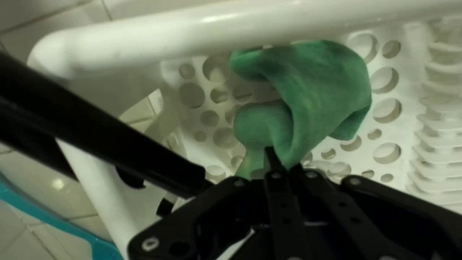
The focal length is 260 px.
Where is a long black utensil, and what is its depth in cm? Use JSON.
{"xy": [108, 126], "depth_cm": 14.0}
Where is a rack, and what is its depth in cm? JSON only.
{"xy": [180, 36], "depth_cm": 11.3}
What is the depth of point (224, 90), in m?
0.235
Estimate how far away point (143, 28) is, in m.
0.114
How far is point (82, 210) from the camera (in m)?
0.347
